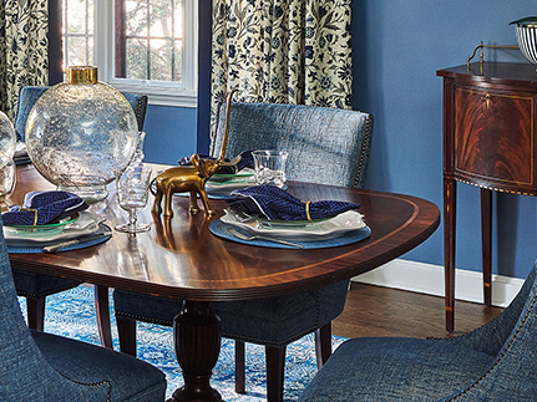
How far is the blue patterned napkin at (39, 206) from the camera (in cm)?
248.6
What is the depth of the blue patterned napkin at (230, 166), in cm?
304.9
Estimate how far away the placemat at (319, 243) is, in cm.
242.0
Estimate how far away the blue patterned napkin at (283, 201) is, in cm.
246.1
